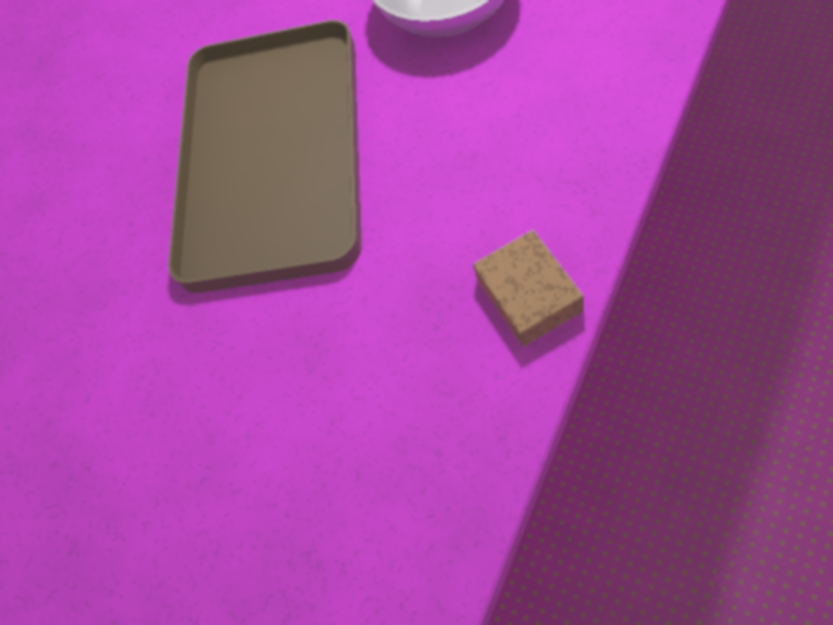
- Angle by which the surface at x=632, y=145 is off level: 0 degrees
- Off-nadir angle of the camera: 28 degrees
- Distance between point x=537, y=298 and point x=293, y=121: 26.9cm
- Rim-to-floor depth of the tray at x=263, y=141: 1.5cm
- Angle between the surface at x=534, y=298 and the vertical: 90 degrees
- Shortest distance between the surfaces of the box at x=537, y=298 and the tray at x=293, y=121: 9.0cm
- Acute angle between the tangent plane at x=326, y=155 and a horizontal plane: 0 degrees
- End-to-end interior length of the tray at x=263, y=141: 23.1cm
